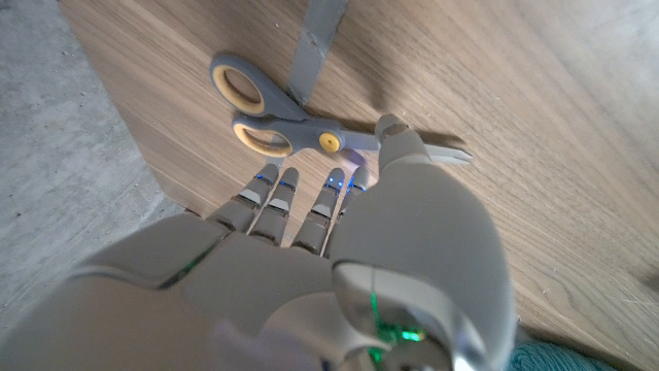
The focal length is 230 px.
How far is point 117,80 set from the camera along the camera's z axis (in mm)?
253

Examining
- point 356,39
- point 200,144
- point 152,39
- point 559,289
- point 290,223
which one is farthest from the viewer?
point 290,223

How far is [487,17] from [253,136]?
0.196m

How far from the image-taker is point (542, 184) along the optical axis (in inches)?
5.71

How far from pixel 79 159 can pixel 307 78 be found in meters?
0.356

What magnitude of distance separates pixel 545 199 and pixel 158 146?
0.459 meters

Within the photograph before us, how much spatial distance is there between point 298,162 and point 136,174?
1.275 feet

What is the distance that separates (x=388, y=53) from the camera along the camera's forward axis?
4.80 inches

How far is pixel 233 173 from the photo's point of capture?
12.47 inches

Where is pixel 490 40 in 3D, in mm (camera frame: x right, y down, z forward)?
(70, -63, 102)

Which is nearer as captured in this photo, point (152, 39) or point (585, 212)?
point (585, 212)

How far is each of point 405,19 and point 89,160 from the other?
1.412ft

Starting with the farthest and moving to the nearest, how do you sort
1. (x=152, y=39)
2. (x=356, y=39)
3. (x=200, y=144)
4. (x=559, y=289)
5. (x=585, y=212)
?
(x=200, y=144) > (x=559, y=289) > (x=152, y=39) > (x=585, y=212) > (x=356, y=39)

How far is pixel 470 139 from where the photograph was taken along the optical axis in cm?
14.1

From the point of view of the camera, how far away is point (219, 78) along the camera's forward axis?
0.575 feet

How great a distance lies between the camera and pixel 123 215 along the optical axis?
46.2 centimetres

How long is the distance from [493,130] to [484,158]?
0.021 metres

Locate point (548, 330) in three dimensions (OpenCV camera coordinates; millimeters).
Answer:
(274, 161, 293)

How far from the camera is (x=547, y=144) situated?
0.412 feet

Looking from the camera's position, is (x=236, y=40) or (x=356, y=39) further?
(x=236, y=40)

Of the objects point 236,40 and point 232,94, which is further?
point 232,94

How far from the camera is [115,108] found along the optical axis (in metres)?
0.309

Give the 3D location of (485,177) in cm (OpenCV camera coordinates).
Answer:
(10.4, -1.0, 15.7)
